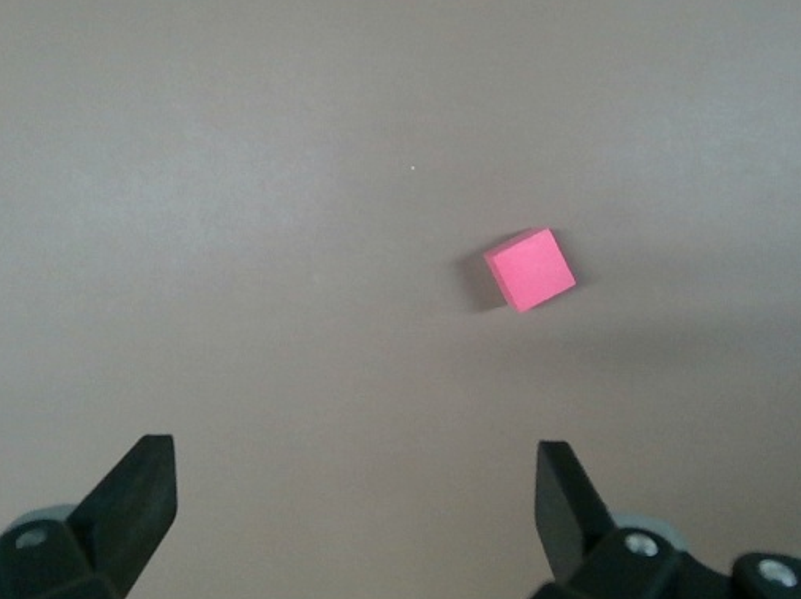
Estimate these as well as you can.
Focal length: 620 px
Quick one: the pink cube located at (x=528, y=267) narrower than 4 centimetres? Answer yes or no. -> No
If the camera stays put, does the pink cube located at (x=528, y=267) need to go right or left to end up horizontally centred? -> Left
